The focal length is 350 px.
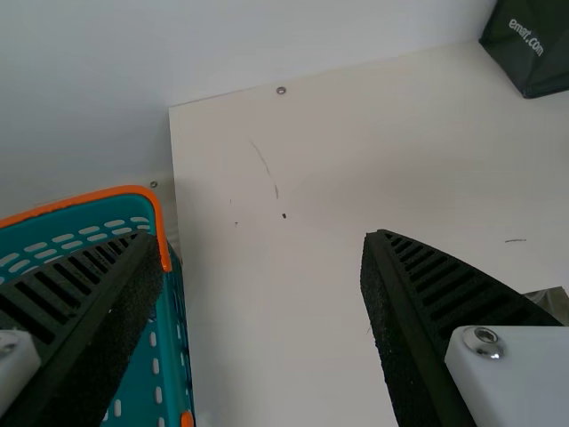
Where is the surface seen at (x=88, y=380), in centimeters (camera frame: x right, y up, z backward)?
(-4.1, -3.6, -7.3)

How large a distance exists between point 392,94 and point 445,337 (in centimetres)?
47.0

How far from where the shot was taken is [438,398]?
6.2 cm

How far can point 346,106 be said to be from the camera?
487 mm

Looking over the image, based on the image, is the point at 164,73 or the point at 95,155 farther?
the point at 95,155

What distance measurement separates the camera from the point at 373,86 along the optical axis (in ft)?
1.64

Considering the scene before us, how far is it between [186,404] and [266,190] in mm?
244

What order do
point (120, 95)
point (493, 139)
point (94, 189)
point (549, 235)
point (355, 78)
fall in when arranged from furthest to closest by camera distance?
point (94, 189) → point (355, 78) → point (120, 95) → point (493, 139) → point (549, 235)

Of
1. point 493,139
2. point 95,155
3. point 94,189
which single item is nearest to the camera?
point 493,139

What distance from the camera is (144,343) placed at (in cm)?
36.1

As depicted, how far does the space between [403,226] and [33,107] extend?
501 mm

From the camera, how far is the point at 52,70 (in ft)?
1.39

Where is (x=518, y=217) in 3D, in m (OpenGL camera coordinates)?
(0.265, -0.011, -0.389)

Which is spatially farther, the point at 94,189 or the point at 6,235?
the point at 94,189

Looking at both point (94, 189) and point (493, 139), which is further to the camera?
point (94, 189)

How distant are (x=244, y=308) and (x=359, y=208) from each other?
0.572ft

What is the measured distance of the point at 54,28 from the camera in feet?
1.26

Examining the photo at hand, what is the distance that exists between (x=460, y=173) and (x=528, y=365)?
406 mm

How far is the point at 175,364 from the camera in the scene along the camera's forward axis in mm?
291

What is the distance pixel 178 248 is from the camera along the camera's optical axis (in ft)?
1.48

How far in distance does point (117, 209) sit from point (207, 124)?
170 millimetres

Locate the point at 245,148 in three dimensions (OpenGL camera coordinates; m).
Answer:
(-0.052, 0.080, -0.467)

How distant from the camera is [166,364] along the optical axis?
0.28m
